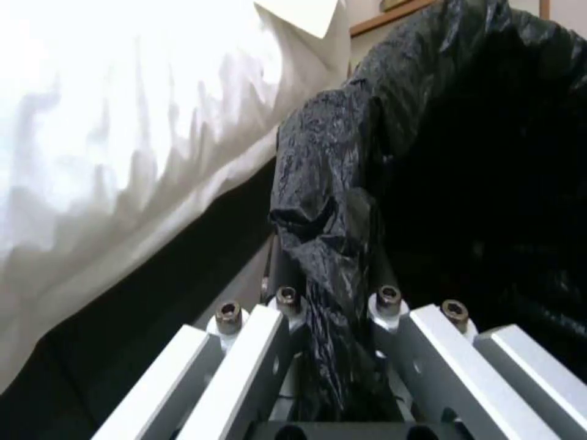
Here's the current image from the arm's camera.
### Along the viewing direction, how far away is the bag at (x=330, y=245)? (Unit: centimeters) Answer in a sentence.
As far as I can tell, the bag at (x=330, y=245) is 10.0 cm from the camera.

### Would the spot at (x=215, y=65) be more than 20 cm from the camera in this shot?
yes

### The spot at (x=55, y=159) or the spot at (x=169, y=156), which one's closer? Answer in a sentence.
In the comparison between the spot at (x=169, y=156) and the spot at (x=55, y=159), the closer to the camera is the spot at (x=55, y=159).

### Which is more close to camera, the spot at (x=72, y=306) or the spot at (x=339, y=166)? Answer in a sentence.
Of the two, the spot at (x=72, y=306) and the spot at (x=339, y=166), the one nearest the camera is the spot at (x=339, y=166).

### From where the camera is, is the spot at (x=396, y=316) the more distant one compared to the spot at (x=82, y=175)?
no

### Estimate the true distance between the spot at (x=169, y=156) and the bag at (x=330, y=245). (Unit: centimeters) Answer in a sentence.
Taking depth into account, the spot at (x=169, y=156) and the bag at (x=330, y=245) are 28.4 cm apart.

